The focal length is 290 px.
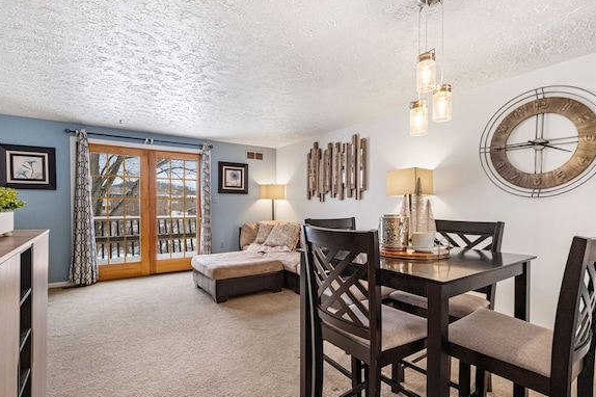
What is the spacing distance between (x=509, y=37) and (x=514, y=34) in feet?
0.12

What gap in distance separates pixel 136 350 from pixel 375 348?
6.89 ft

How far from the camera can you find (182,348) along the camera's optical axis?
2398mm

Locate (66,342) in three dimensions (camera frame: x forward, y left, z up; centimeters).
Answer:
(249, 199, -124)

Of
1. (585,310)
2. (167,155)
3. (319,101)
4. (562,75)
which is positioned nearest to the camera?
(585,310)

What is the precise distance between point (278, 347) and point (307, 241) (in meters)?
1.41

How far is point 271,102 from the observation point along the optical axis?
340 cm

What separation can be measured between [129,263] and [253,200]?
2417 millimetres

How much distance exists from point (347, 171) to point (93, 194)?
3894 mm

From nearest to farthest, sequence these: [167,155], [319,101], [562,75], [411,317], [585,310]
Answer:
[585,310] → [411,317] → [562,75] → [319,101] → [167,155]

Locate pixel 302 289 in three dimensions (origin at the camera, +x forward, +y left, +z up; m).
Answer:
(1.74, -0.03, -0.54)

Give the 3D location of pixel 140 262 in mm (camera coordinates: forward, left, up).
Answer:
(4745, 2574, -1045)

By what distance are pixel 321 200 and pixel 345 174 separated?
27.0 inches

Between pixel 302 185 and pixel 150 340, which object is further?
pixel 302 185

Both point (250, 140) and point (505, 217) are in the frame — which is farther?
point (250, 140)

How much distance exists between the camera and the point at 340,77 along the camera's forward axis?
272cm

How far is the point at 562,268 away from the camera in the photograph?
244 centimetres

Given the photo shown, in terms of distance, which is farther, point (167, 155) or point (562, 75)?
point (167, 155)

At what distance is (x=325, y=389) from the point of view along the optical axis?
190cm

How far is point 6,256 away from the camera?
0.92 metres

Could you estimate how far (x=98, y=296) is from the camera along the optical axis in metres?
3.73

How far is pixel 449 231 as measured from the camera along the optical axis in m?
2.23

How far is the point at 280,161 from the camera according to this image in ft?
19.8
